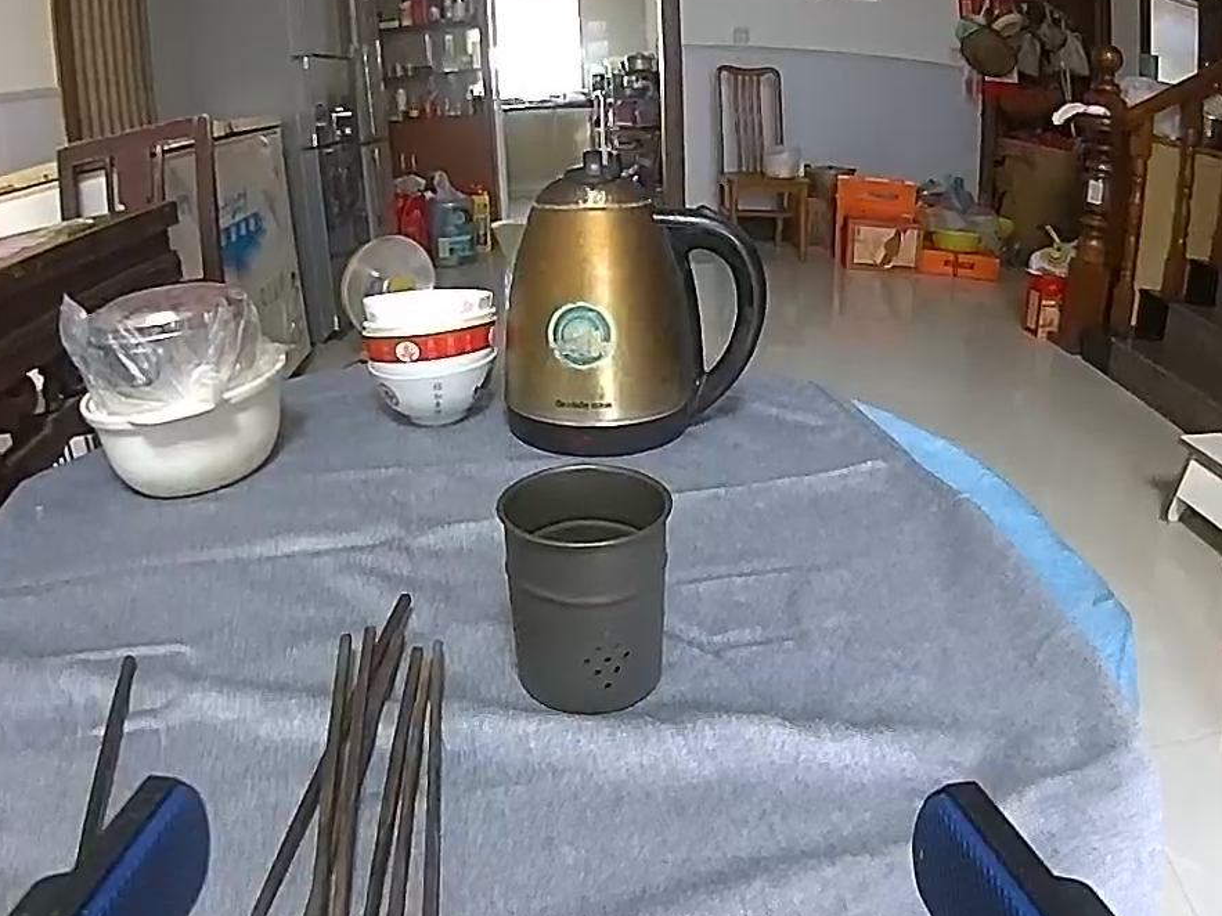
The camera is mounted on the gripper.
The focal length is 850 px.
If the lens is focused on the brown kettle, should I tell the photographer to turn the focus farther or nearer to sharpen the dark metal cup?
nearer
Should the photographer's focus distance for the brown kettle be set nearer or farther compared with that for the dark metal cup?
farther
